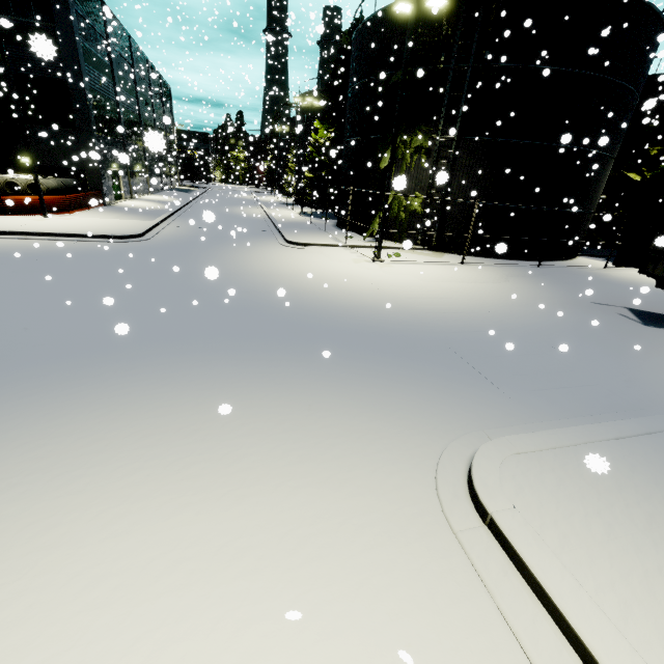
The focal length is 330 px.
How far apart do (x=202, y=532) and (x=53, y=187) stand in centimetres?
2702

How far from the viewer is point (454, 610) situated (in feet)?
10.1

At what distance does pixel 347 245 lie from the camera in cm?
1889

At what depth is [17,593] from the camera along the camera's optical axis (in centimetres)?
290

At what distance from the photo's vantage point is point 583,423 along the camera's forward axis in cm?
574

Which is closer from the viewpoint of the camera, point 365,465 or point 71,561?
point 71,561

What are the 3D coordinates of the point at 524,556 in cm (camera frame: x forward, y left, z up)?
(331, -192, -224)

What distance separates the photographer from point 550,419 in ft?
19.3

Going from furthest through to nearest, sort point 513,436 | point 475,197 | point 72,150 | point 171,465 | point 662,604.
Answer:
point 72,150, point 475,197, point 513,436, point 171,465, point 662,604

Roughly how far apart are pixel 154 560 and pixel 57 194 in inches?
972

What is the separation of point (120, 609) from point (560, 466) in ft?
17.1

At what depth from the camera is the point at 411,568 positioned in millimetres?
3387

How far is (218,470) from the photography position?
14.0ft

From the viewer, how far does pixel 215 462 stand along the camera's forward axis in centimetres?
440

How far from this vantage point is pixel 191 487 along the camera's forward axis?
402 centimetres

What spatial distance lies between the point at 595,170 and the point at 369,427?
22592 millimetres

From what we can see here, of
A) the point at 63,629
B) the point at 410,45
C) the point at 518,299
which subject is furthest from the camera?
the point at 518,299

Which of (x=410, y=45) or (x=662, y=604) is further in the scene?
(x=410, y=45)

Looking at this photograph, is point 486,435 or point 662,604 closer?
point 662,604

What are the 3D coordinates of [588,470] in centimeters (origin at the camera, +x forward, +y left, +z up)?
(446, -345, -186)

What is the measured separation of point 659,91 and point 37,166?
1792 inches

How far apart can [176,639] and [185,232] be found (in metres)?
20.0

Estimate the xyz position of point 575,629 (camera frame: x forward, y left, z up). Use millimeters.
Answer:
(2795, -2048, -2502)
